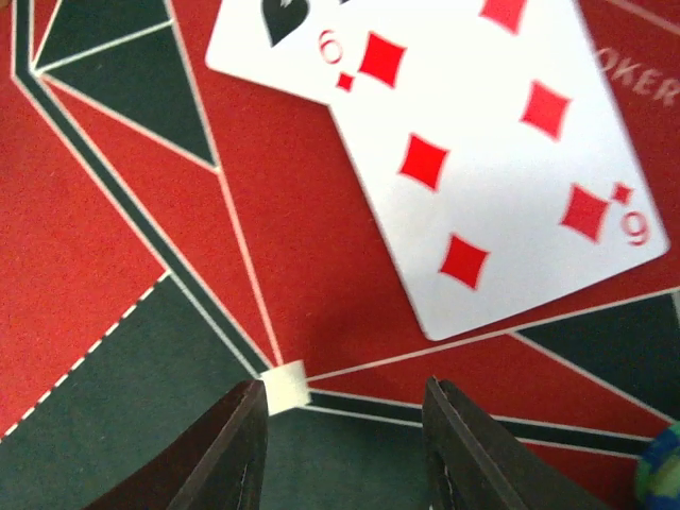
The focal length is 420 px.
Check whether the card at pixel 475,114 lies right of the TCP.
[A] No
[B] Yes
[B] Yes
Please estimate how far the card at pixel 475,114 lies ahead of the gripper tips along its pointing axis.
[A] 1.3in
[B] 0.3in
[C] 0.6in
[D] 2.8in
[A] 1.3in
